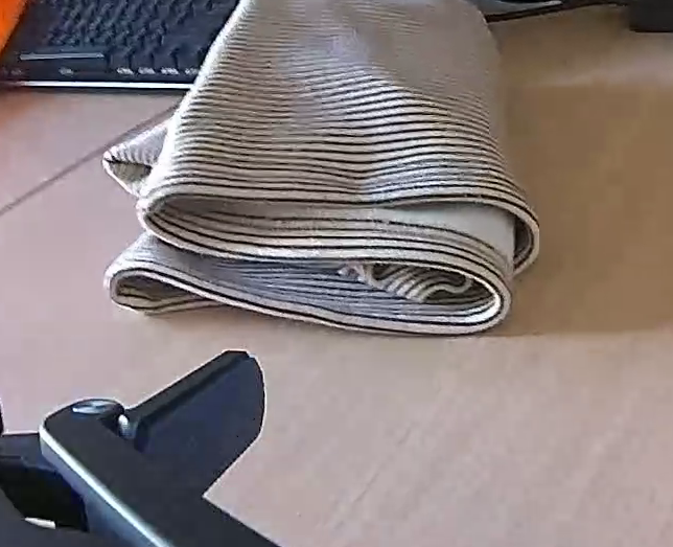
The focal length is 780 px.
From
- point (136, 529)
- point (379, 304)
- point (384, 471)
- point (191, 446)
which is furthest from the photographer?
point (379, 304)

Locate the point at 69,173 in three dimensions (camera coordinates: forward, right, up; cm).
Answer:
(47.3, -17.2, 5.8)

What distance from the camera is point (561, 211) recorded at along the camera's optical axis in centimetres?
33.1

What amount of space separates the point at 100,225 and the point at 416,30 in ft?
0.640

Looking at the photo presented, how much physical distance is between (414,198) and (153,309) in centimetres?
12.7

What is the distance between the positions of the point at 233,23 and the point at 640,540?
0.286 meters

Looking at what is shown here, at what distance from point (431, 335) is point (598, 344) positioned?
0.061 m

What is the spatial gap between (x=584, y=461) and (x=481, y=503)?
0.111 ft

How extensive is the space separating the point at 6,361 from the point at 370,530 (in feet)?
0.625

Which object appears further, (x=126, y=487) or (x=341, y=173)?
(x=341, y=173)

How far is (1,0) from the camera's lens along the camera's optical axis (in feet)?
2.151

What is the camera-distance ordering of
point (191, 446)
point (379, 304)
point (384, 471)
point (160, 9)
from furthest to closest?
1. point (160, 9)
2. point (379, 304)
3. point (384, 471)
4. point (191, 446)

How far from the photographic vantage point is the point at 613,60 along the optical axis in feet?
1.497

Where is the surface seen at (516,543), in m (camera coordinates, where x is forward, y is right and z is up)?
(0.205, 0.047, -0.077)

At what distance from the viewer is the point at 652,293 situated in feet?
0.901

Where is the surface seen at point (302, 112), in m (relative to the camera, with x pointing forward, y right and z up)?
(0.312, -0.015, 0.065)

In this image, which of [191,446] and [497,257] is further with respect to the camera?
[497,257]

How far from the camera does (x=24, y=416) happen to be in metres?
0.292

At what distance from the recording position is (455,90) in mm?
316

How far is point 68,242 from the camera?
0.399 m

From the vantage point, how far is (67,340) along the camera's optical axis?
0.327 meters

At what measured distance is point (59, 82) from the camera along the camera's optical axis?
60.3 cm

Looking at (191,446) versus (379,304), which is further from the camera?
(379,304)
